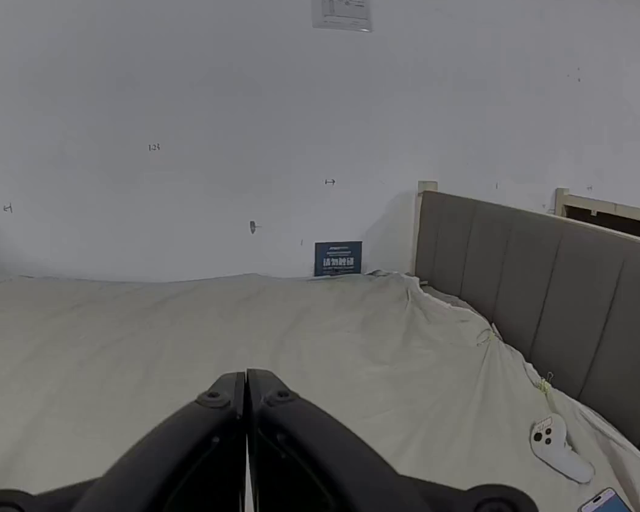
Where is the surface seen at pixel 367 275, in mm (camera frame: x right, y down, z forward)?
(168, 71, 1229)

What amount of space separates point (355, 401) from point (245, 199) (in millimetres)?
800

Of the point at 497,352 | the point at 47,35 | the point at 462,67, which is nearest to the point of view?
the point at 497,352

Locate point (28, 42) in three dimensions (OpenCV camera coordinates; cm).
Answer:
(-106.3, -80.0, 80.2)

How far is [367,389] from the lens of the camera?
0.601m

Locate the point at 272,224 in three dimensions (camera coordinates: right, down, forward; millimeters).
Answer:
(-163, -111, 1195)

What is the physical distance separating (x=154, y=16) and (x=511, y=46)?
147.2 cm

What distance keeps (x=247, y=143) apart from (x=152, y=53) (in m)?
0.474

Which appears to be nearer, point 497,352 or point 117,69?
point 497,352

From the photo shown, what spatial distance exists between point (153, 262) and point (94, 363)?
1.995ft

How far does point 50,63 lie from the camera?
33.59 inches

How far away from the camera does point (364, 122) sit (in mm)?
1172

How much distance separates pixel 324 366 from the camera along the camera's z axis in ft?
2.213

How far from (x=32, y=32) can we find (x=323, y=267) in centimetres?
146.6

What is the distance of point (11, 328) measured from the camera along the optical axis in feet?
2.015

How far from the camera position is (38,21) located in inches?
30.95

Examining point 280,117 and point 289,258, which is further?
point 289,258

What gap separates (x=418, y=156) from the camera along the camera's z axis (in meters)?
1.248

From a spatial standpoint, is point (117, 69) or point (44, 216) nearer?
point (117, 69)

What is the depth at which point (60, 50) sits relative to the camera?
0.852 metres

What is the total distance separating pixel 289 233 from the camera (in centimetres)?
121.7

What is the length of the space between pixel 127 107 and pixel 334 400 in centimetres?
109.3

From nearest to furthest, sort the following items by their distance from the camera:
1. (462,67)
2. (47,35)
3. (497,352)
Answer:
(497,352) → (47,35) → (462,67)
